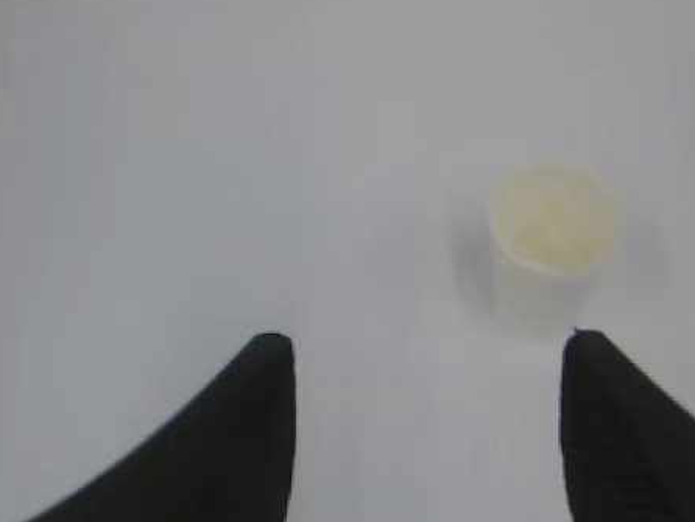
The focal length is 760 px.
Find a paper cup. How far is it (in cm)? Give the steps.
Pixel: (561, 261)
Edges: (551, 164), (561, 329)
Span in the image = sqrt((561 - 551)**2 + (329 - 164)**2) = 165 px
Real span ~ 9.4 cm
Depth = focal length * real span / span in the image = 760 * 9.4 / 165 = 43.3 cm
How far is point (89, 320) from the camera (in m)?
0.448
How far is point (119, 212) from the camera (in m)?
0.499
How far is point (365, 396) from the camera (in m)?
0.419
